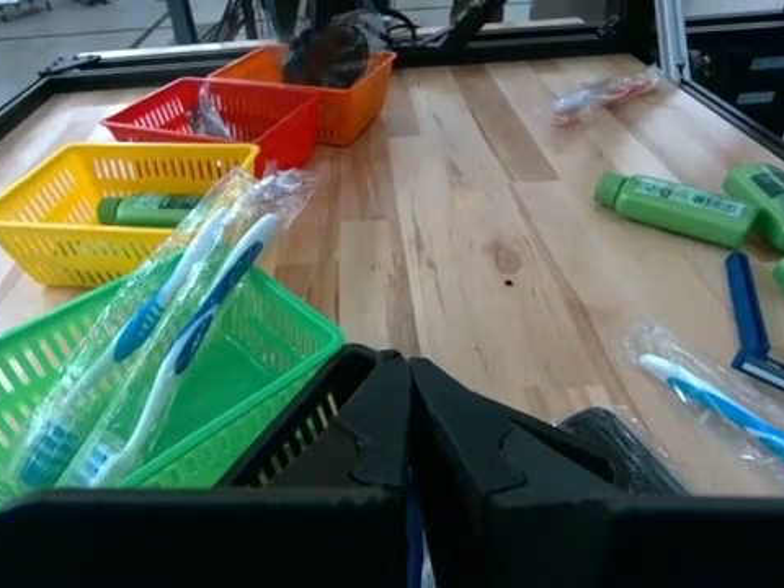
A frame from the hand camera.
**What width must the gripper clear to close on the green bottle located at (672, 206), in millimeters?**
about 30mm

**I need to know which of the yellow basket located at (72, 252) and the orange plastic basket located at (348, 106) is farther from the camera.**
the orange plastic basket

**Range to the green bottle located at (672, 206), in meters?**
about 0.353m

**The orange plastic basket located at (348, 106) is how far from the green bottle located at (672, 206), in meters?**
about 0.273m

